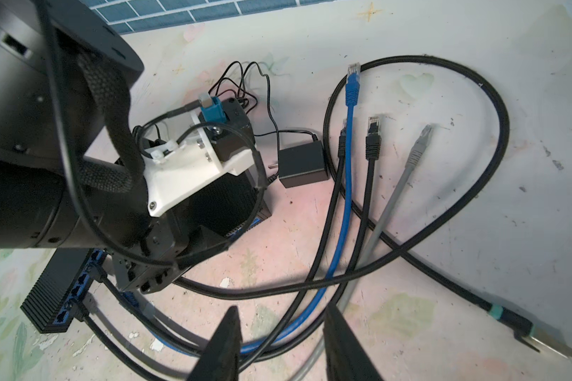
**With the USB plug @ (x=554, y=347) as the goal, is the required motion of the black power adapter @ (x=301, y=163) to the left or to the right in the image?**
right

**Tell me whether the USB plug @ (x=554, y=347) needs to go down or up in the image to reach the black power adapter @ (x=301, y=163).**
up

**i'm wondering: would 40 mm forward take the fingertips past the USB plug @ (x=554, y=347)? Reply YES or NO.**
YES

